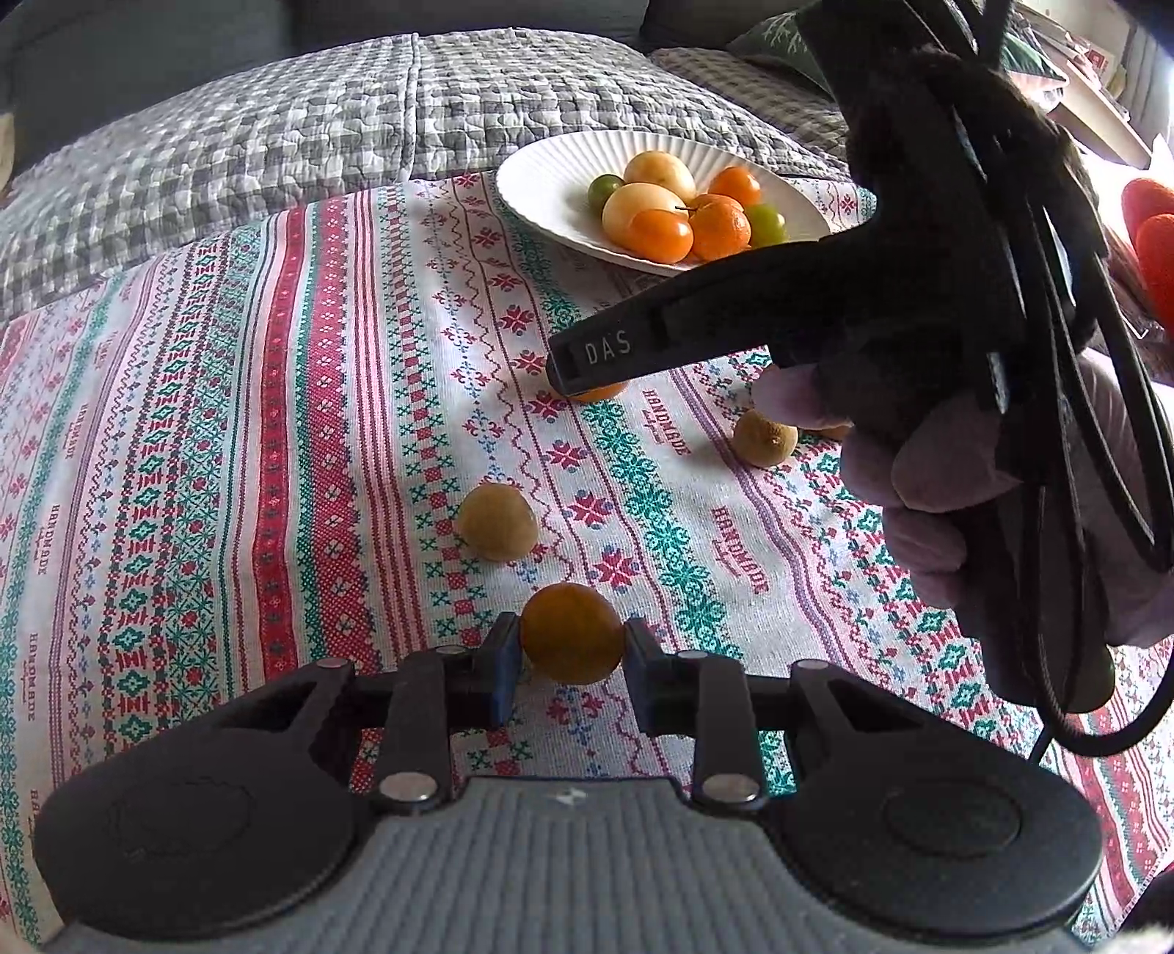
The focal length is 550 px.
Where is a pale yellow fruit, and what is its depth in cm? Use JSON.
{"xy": [654, 166], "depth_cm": 29.3}
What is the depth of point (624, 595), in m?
0.19
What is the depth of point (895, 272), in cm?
8.1
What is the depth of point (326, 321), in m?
0.25
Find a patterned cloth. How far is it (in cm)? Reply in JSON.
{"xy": [246, 435], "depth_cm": 21.3}
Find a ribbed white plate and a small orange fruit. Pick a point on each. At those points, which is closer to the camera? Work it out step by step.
Ribbed white plate: pixel (544, 180), depth ~ 30.6 cm
Small orange fruit: pixel (572, 634), depth ~ 14.0 cm
Depths: 14.0 < 30.6
Answer: small orange fruit
